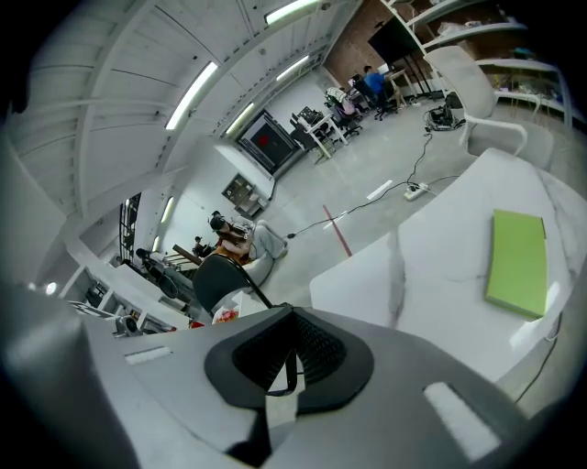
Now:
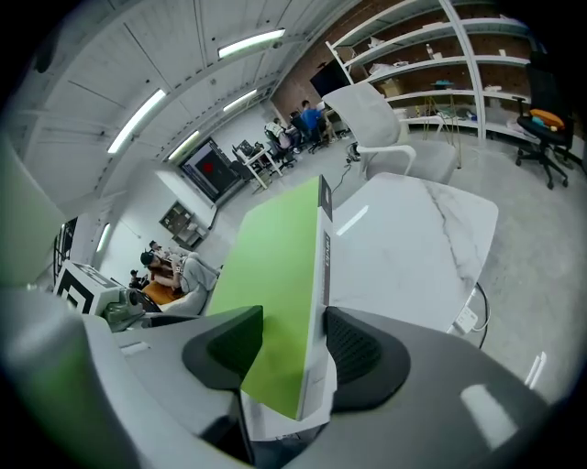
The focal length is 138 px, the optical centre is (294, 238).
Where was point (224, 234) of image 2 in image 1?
[284, 205]
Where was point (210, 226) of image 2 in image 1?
[270, 197]
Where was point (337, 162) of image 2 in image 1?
[413, 130]
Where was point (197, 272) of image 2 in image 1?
[266, 239]
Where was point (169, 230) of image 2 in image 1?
[231, 201]
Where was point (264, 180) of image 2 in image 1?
[327, 149]
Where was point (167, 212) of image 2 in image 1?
[229, 183]
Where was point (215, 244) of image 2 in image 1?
[276, 214]
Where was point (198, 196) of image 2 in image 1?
[257, 168]
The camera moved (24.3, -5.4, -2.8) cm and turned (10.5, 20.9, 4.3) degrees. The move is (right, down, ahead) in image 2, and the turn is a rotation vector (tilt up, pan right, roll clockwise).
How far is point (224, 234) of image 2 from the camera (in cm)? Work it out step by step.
Match in image 1: (284, 205)
Lens distortion: small
With the camera's turn undone = (284, 205) rotated by (-10.5, -20.9, -4.3) degrees = (229, 232)
Shift in x = 229 - 224 = 5 px, too small to triangulate
Depth by eye ~ 260.3 cm
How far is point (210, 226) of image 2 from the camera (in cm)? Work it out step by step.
Match in image 1: (270, 197)
Lens distortion: too large to triangulate
Depth by eye ~ 378.5 cm
